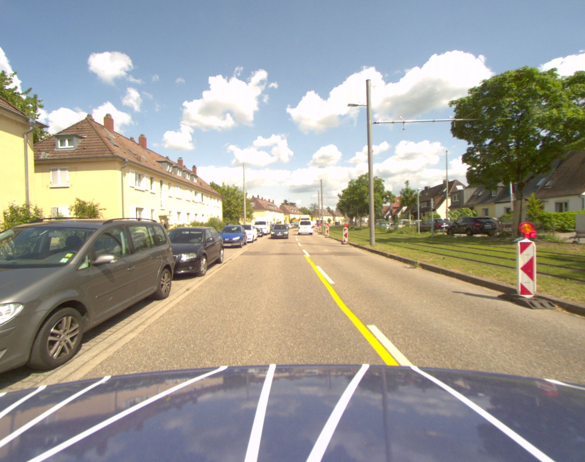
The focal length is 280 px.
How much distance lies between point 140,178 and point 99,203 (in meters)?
4.35

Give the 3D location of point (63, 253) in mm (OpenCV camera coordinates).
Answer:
(-3841, 386, 4324)

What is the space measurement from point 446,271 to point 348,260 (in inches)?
146

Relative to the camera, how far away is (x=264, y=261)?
12032mm

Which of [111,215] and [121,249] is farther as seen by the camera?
[111,215]

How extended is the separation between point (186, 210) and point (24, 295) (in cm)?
3054

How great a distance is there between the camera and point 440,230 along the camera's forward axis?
87.9 feet

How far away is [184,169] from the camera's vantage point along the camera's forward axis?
3883 cm

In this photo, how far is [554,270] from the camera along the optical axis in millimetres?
8359

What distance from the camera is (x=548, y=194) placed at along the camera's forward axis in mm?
31438

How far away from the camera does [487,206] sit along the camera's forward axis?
1669 inches

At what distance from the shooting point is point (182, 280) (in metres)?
7.98

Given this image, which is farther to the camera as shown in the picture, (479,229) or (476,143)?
(479,229)

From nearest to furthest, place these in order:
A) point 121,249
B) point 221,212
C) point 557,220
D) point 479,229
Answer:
point 121,249
point 479,229
point 557,220
point 221,212

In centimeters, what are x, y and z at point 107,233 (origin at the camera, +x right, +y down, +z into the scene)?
(-285, 4, 402)

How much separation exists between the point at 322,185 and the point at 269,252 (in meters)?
31.7

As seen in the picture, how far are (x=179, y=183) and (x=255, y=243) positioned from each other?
43.9 feet

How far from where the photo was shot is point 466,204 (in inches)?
1819

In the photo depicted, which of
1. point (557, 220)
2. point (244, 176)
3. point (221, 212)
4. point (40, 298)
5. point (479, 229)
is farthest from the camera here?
point (221, 212)

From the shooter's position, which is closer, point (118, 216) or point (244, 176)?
point (118, 216)

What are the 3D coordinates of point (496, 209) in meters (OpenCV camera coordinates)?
(27.59, -2.92, 39.79)

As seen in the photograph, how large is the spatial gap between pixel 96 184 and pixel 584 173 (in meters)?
44.3

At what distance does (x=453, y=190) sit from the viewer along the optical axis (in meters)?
50.2
